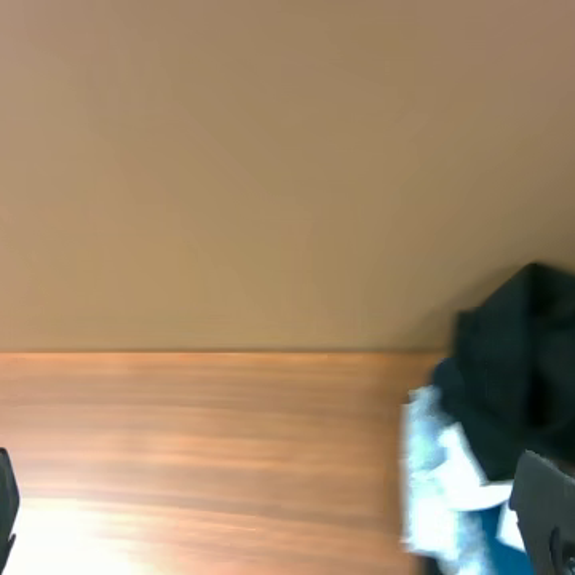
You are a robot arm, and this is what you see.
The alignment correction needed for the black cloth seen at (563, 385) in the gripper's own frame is 22.2 cm to the right and 16.7 cm down.
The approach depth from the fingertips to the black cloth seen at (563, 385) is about 26.4 cm.
